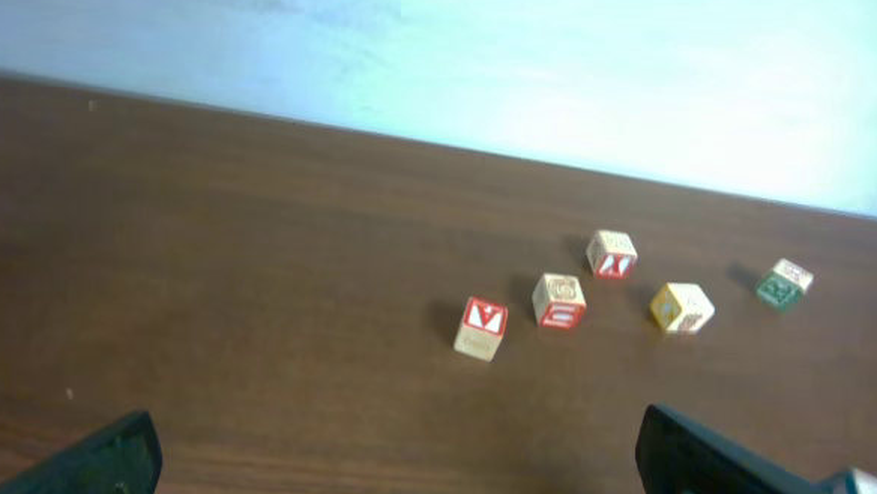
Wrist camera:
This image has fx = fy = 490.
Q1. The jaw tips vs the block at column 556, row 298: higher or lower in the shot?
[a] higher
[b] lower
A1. [b]

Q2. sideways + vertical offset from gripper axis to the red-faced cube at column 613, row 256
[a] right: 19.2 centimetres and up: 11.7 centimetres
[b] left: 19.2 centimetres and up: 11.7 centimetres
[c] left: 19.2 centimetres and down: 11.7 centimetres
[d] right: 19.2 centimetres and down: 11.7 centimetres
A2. [d]

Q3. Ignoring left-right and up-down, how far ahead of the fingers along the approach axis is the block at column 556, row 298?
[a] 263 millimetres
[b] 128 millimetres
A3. [a]

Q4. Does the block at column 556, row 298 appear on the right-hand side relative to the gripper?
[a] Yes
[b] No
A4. [a]

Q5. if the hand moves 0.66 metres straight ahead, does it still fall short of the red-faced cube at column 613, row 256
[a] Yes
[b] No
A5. [b]

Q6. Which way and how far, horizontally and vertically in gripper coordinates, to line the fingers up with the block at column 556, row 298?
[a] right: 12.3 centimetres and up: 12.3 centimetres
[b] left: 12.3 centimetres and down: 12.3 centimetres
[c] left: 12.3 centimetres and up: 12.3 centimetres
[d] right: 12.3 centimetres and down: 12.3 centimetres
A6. [d]

